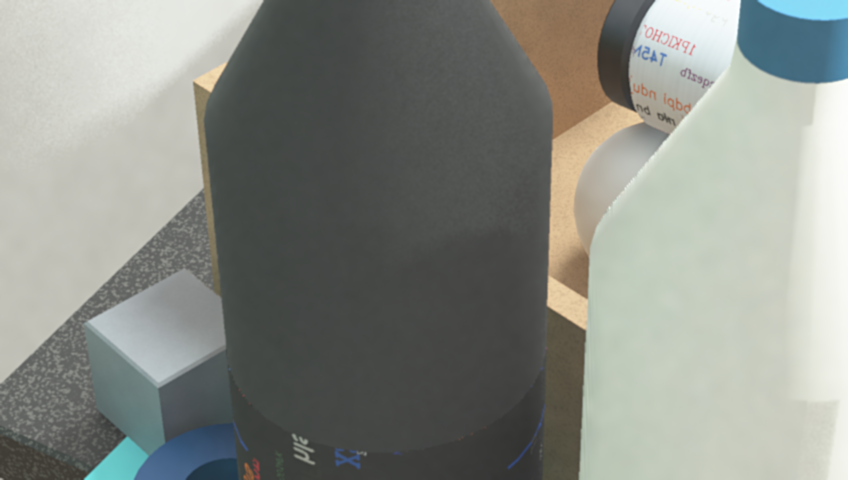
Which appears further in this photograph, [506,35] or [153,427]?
[153,427]

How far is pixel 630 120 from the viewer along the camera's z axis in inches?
36.35

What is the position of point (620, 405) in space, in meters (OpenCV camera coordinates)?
(0.045, 0.038, 0.496)

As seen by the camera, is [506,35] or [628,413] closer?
[628,413]

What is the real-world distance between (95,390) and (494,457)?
0.251 meters

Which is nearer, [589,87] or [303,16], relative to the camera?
[303,16]

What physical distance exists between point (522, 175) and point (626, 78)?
27.0 cm

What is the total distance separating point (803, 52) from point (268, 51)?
137 mm

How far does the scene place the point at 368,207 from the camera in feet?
1.683

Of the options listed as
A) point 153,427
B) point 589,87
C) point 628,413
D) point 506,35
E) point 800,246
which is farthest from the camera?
point 589,87

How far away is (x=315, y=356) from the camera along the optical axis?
0.546 metres

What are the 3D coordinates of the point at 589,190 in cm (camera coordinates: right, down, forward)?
(6.2, -1.8, 81.1)

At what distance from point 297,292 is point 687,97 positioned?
26.9cm

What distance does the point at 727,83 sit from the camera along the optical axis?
0.466 metres

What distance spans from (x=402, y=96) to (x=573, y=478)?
0.222m

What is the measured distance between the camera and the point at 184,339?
0.761m

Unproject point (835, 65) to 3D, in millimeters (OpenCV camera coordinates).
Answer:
(84, -36, 445)

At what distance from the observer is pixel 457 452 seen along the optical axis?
0.570 meters

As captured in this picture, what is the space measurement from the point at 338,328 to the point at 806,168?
0.135m

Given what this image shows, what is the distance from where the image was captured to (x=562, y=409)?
680 mm

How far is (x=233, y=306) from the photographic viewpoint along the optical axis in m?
0.562

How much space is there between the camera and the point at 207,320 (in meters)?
0.768

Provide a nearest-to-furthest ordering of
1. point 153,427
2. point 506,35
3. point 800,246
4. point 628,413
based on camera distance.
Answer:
1. point 800,246
2. point 628,413
3. point 506,35
4. point 153,427
